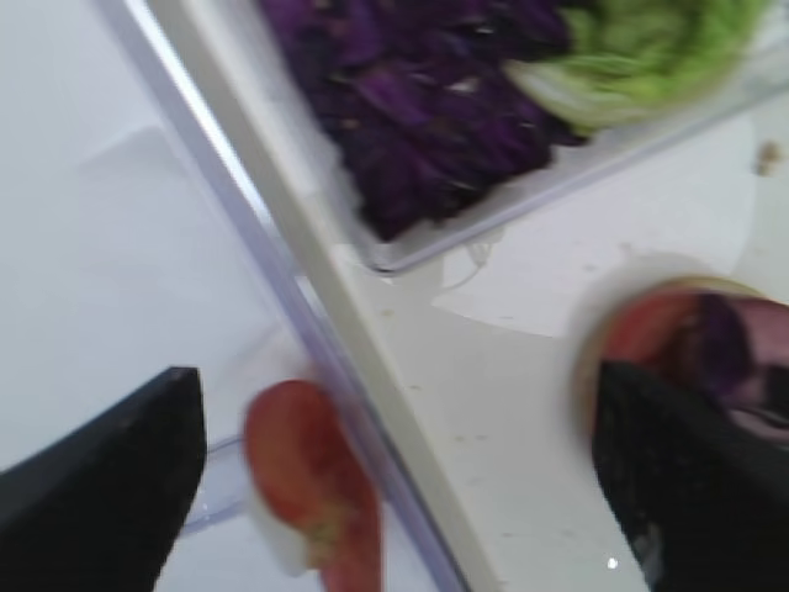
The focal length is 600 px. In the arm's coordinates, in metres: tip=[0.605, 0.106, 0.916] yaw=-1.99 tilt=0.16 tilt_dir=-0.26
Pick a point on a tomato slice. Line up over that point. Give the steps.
Tomato slice: at (311, 480)
Going straight down, the gripper lands at: (404, 270)
Error right in the picture ≈ -0.033 m
Error up in the picture ≈ -0.068 m
Picture right, in the arm's axes = (cos(yaw), sin(yaw)) = (cos(-1.99), sin(-1.99)) = (-0.407, -0.913)
Picture up, in the arm's axes = (-sin(yaw), cos(yaw)) = (0.913, -0.407)
Move = error right × picture right + error up × picture up = -0.033 × (-0.407, -0.913) + (-0.068) × (0.913, -0.407) = (-0.049, 0.058) m
Target = tip + move = (0.605, 0.106) + (-0.049, 0.058) = (0.556, 0.164) m
Length of the move = √((-0.049)² + 0.058²) = 0.076 m
Lined up to begin with (within 0.02 m)? 0.076 ≥ 0.02, so no
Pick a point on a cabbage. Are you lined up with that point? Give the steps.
Cabbage: at (645, 56)
Going straight down, the gripper lands at: (404, 270)
Error right in the picture ≈ 0.082 m
Error up in the picture ≈ 0.078 m
Picture right, in the arm's axes = (cos(yaw), sin(yaw)) = (cos(-1.99), sin(-1.99)) = (-0.407, -0.913)
Picture up, in the arm's axes = (-sin(yaw), cos(yaw)) = (0.913, -0.407)
Move = error right × picture right + error up × picture up = 0.082 × (-0.407, -0.913) + 0.078 × (0.913, -0.407) = (0.038, -0.107) m
Target = tip + move = (0.605, 0.106) + (0.038, -0.107) = (0.643, -0.001) m
Length of the move = √(0.038² + (-0.107)²) = 0.114 m
Lined up (within 0.02 m)? 0.114 ≥ 0.02, so no
